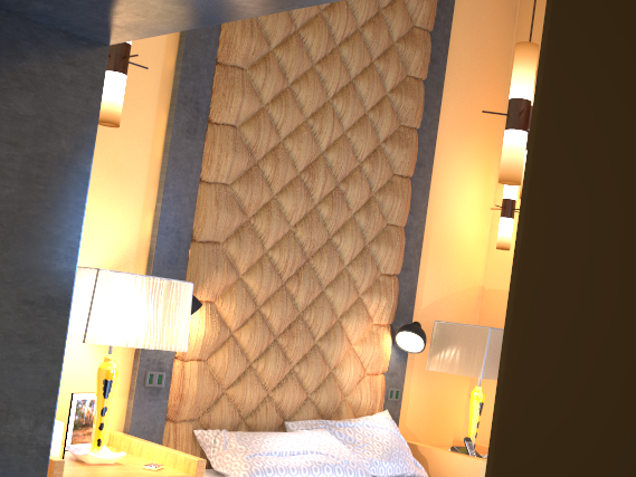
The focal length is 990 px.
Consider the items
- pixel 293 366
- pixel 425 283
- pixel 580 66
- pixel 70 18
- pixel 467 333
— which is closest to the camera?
pixel 580 66

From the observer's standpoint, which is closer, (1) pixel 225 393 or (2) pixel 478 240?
(1) pixel 225 393

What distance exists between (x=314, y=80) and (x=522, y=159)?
1.86m

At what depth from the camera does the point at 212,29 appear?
4.89 m

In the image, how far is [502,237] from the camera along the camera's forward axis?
20.2ft

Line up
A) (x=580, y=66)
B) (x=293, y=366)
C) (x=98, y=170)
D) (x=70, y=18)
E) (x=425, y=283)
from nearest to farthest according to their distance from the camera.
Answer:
(x=580, y=66)
(x=70, y=18)
(x=98, y=170)
(x=293, y=366)
(x=425, y=283)

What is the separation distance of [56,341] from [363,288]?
2793 millimetres

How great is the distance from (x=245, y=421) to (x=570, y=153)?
15.4 ft

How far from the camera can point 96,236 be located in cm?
455

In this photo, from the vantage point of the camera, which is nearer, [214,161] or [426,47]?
[214,161]

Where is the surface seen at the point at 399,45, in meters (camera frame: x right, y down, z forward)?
(0.47, -1.11, 5.77)

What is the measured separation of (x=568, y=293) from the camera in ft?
1.65

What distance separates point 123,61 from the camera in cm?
380

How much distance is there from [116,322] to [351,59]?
2.24m

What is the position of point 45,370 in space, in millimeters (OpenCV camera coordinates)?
(-830, 402, 3024)

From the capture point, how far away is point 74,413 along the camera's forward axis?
171 inches

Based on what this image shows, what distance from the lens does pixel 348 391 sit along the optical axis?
558 centimetres

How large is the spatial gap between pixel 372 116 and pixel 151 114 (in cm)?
143

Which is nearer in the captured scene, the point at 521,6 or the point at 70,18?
the point at 70,18

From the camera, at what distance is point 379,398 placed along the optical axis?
5.72 metres

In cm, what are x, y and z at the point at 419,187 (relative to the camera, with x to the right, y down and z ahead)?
(61, -31, 597)

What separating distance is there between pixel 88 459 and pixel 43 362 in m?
1.15

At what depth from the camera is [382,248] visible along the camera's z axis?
5.71 m
